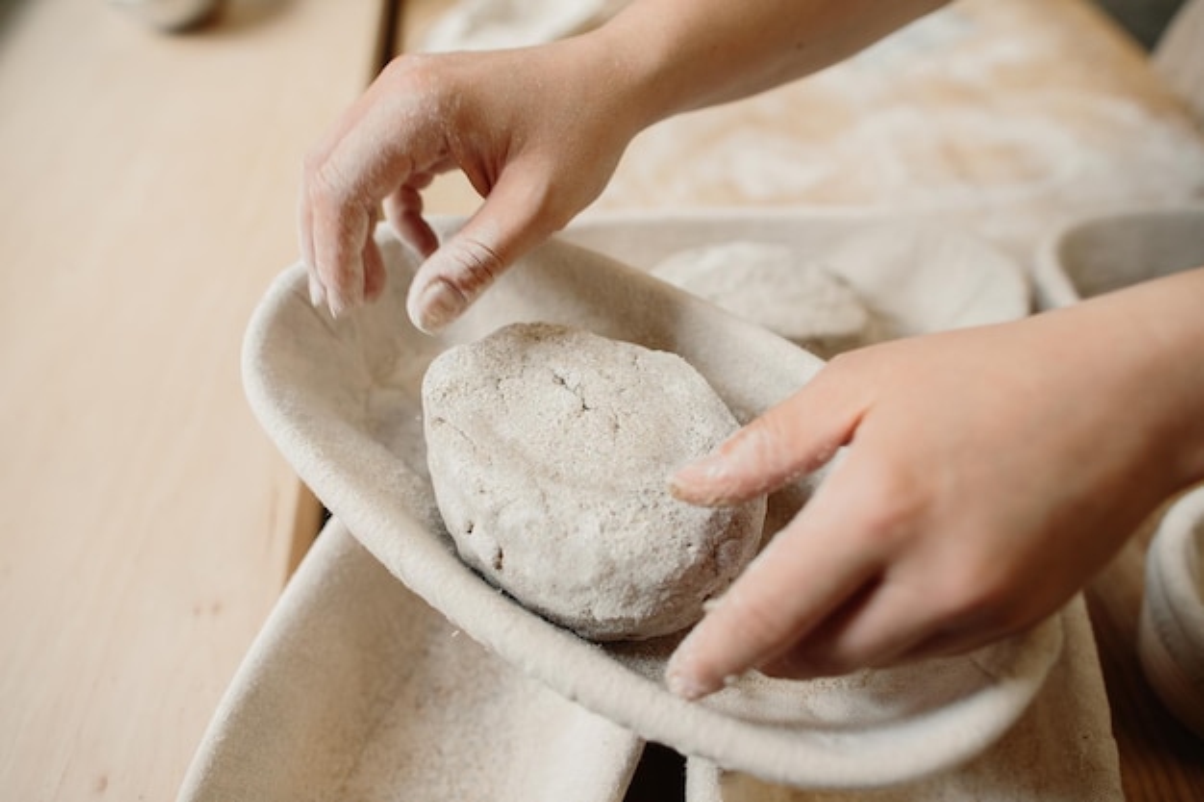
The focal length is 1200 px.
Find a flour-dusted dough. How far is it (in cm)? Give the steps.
Position in the image: (581, 477)
Edge pixels: (447, 350), (708, 597)
Span in the image = sqrt((708 - 447)^2 + (597 - 350)^2) = 359 px
Real span ≈ 13.5 cm
Distance = focal length * real span / span in the image = 1200 * 13.5 / 359 = 45.1 cm
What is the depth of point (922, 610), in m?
0.369
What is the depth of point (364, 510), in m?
0.429
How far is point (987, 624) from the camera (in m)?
0.375
